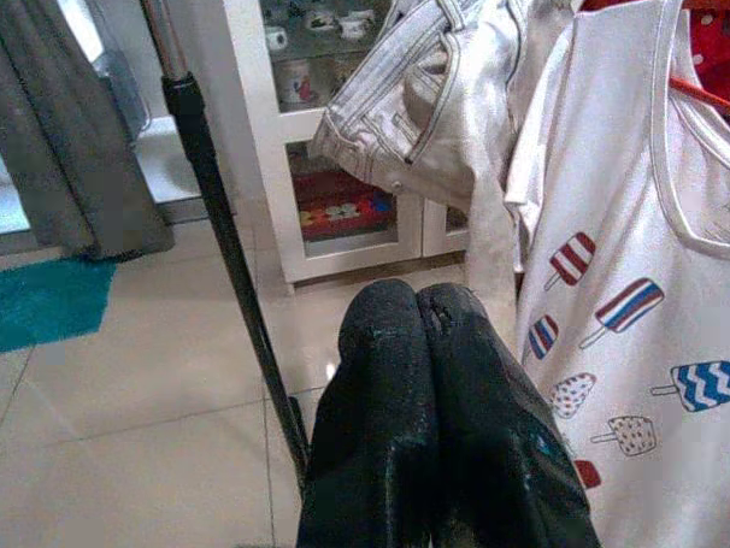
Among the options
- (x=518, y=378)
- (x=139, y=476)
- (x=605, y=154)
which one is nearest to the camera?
(x=518, y=378)

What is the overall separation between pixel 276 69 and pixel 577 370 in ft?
2.47

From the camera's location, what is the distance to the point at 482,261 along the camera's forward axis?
0.42m

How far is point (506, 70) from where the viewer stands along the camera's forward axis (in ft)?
1.17

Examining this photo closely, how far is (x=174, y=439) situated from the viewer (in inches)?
36.56

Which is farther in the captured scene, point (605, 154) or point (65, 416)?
point (65, 416)

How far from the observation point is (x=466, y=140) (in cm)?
36.5

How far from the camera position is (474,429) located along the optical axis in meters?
0.06

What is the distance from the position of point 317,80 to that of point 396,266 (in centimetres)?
49.5

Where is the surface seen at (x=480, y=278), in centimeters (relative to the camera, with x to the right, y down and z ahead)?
(10.1, 0.4, 42.7)

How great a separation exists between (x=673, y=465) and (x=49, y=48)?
1.16 m

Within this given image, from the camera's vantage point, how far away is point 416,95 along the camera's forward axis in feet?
1.31

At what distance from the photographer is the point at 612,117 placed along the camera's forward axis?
338 millimetres

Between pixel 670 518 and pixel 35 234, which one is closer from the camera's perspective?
pixel 670 518

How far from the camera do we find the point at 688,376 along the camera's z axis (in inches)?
13.69

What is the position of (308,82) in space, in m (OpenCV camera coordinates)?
(-0.107, -0.364, 0.924)

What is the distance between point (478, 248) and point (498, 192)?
0.181ft

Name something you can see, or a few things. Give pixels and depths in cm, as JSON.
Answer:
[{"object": "white popsicle-print shirt", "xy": [639, 280], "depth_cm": 36.1}]
